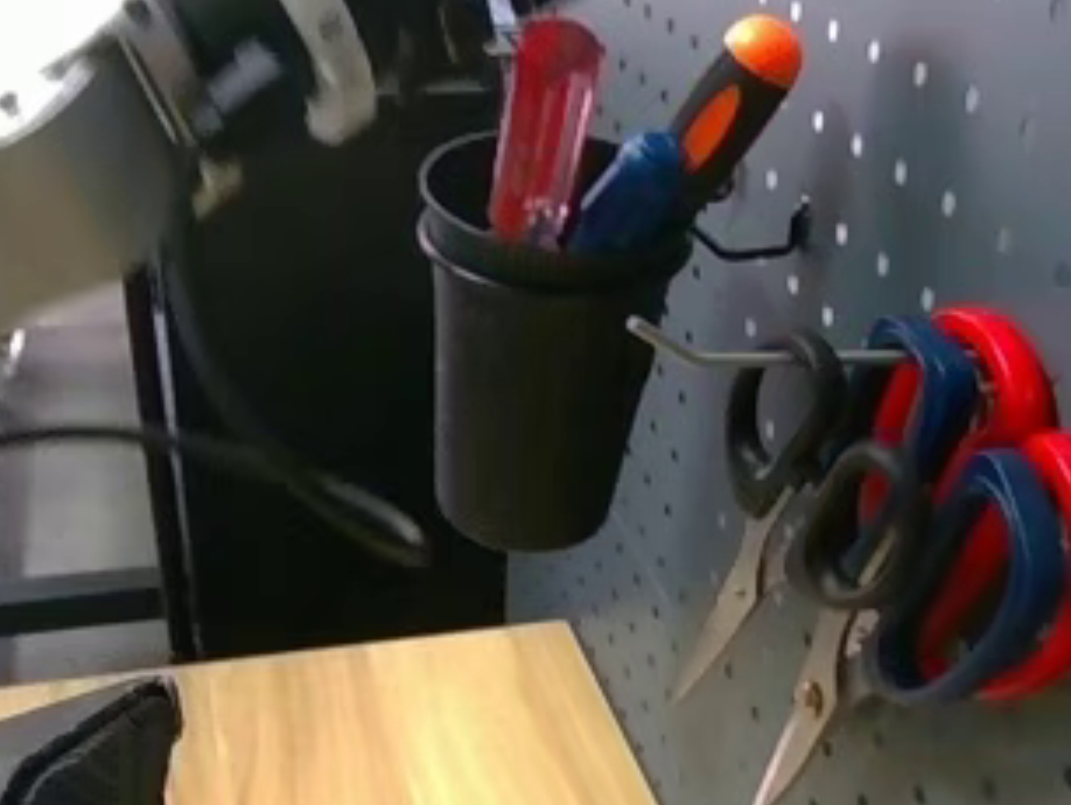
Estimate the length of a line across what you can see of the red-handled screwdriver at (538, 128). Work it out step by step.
Physical span ~ 2.1 cm
Opposite edges: (501, 123), (585, 135)
Span in the image = sqrt((585 - 501)**2 + (135 - 123)**2) = 85 px
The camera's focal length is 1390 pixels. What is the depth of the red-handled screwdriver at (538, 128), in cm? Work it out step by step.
Depth = focal length * physical span / span in the image = 1390 * 2.1 / 85 = 34.3 cm
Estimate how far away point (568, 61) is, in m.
0.327
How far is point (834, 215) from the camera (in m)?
0.362
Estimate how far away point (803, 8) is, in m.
0.367
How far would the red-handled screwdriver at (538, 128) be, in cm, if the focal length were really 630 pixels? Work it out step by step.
Depth = focal length * physical span / span in the image = 630 * 2.1 / 85 = 15.6 cm
